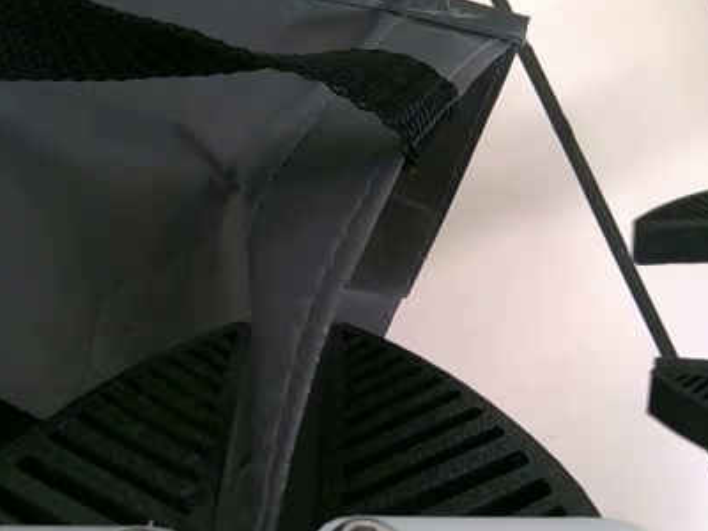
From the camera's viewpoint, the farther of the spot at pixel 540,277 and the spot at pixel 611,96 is the spot at pixel 611,96.
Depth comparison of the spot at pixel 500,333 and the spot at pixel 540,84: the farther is the spot at pixel 540,84.
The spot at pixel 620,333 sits 513 millimetres from the camera.
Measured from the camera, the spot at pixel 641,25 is 648 millimetres away.
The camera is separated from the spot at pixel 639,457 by 484 millimetres.
